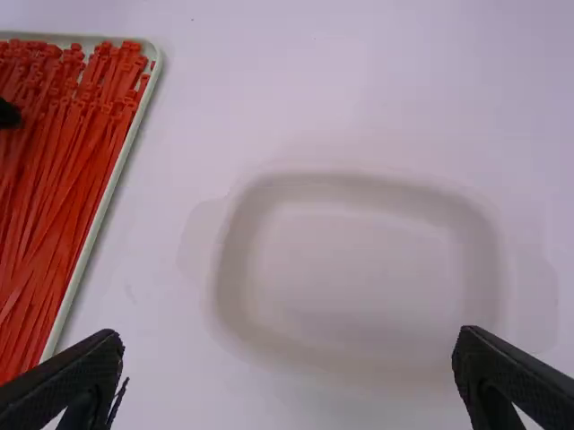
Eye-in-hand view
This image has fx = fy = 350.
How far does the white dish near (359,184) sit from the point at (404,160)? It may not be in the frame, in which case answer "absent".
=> 56mm
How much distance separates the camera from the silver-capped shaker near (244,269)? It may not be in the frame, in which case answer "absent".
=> absent
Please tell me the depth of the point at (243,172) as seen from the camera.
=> 302mm
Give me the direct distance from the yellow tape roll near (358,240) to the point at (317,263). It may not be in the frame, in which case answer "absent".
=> absent
